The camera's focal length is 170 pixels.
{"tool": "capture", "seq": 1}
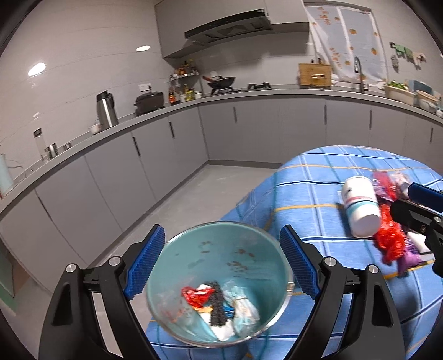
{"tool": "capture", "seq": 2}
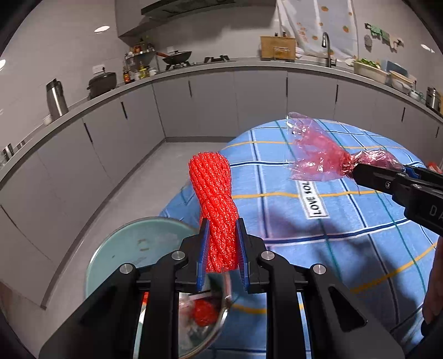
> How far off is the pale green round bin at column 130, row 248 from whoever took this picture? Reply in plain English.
The depth is 26.2cm.
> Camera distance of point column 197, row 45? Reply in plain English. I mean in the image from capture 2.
148.6cm, roughly.
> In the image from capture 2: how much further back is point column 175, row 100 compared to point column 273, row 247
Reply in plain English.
About 129.4cm further away.
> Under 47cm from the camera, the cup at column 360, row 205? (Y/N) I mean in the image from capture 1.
Y
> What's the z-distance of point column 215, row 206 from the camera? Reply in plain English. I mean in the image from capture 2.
The camera is 13.0cm from point column 215, row 206.
